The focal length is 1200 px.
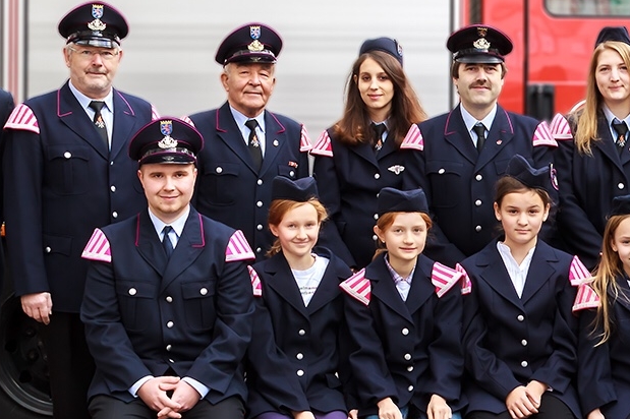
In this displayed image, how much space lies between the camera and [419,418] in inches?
166

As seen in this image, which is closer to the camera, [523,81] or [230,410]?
[230,410]

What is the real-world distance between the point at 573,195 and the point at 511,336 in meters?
0.74

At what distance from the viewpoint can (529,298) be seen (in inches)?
167

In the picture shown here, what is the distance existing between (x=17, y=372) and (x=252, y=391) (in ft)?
5.43

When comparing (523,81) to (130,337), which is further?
(523,81)

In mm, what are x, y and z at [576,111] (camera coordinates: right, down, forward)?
(1062, -401, 4814)

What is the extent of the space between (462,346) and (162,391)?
1.07 meters

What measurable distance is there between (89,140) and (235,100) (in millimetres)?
597

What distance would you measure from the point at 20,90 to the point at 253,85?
1.23 meters

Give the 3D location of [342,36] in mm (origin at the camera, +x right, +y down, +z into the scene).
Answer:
(125, -772, 5377)

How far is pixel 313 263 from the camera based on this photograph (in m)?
4.36

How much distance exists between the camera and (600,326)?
4.16 m

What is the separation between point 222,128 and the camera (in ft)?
15.8

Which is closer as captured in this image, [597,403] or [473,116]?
[597,403]

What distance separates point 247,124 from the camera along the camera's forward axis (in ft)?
15.9

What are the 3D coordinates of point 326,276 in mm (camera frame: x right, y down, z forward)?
(41, 241, 4330)

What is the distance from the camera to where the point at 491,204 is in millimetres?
4760

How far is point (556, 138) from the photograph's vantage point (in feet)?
15.5

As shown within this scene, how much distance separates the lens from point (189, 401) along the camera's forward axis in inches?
162

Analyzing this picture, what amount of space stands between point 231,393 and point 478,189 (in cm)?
132
